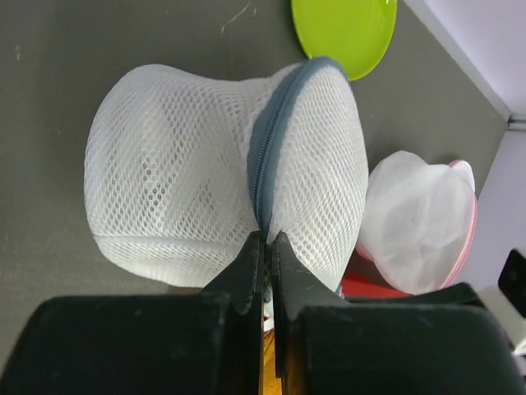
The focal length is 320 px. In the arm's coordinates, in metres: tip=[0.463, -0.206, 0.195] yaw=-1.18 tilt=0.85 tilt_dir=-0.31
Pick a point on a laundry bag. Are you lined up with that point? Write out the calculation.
Laundry bag: at (164, 185)
Spot straight below the gripper: (156, 179)
Error right in the picture ≈ -0.033 m, ignoring height (the point only appears right of the landing spot because of the viewpoint)
Error up in the picture ≈ 0.022 m
Picture right, in the arm's axes = (cos(yaw), sin(yaw)) = (cos(-1.18), sin(-1.18)) = (0.381, -0.925)
Picture up, in the arm's axes = (-sin(yaw), cos(yaw)) = (0.925, 0.381)
Move = error right × picture right + error up × picture up = -0.033 × (0.381, -0.925) + 0.022 × (0.925, 0.381) = (0.008, 0.039) m
New position = tip + move = (0.463, -0.206) + (0.008, 0.039) = (0.471, -0.167) m
Distance to move = √(0.008² + 0.039²) = 0.040 m
Lined up (within 0.02 m)? 0.040 ≥ 0.02, so no
